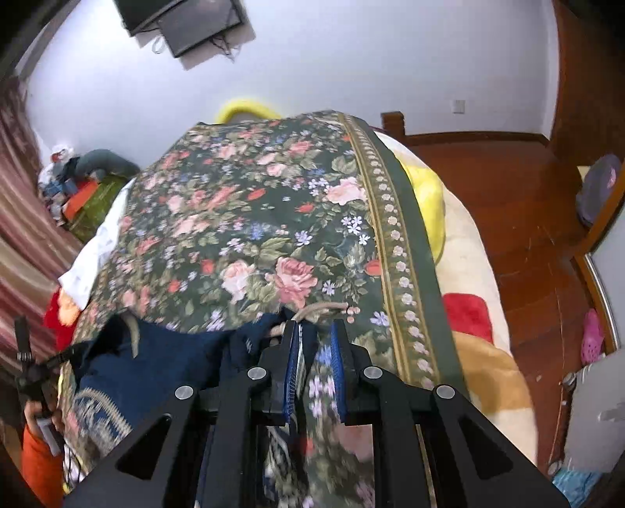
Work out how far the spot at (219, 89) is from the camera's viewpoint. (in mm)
969 millimeters.
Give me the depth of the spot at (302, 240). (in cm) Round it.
28 centimeters.
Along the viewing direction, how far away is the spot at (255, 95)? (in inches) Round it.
41 inches.
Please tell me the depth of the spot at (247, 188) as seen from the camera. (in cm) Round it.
37 centimeters.
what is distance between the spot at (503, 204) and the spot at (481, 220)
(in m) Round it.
0.20 meters.
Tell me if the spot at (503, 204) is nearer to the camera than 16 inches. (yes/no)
No.
